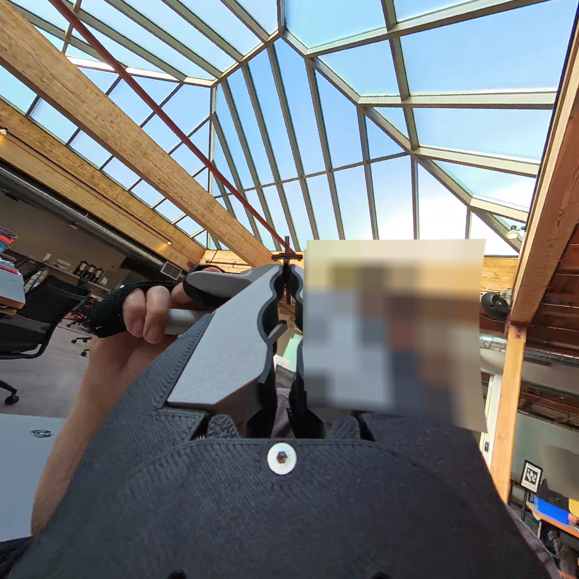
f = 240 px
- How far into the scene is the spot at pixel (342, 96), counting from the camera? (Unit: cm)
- approx. 437.3 cm
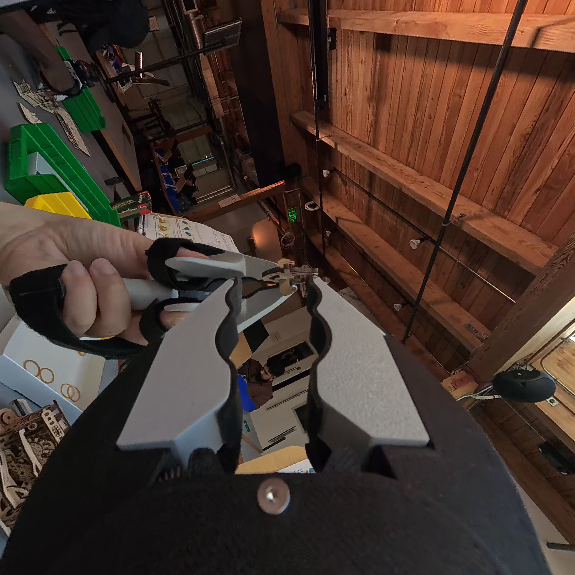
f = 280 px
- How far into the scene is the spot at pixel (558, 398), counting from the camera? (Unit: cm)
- approx. 257.7 cm
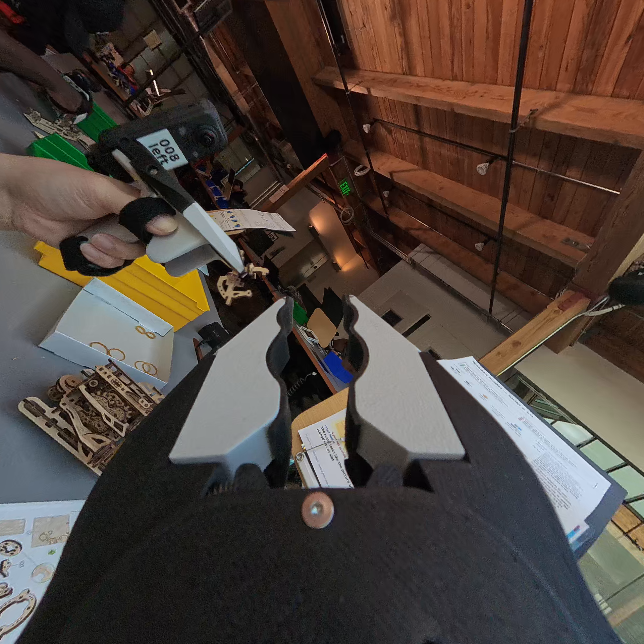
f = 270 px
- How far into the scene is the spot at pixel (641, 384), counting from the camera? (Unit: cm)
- approx. 295.7 cm
